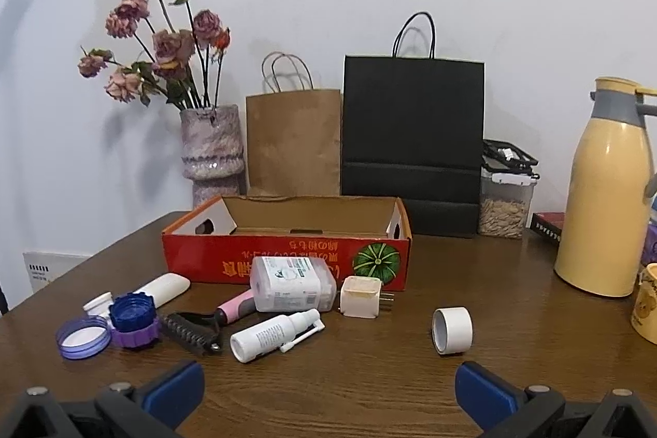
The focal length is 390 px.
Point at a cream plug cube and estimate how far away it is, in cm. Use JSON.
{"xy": [360, 296], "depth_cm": 42.1}
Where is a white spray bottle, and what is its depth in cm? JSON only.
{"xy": [275, 335], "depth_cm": 36.3}
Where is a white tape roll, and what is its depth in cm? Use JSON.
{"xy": [452, 331], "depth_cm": 34.0}
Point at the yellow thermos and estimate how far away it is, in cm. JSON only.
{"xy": [608, 194], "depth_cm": 41.9}
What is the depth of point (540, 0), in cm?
56.9
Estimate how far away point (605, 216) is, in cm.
43.0
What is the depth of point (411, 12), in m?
0.643
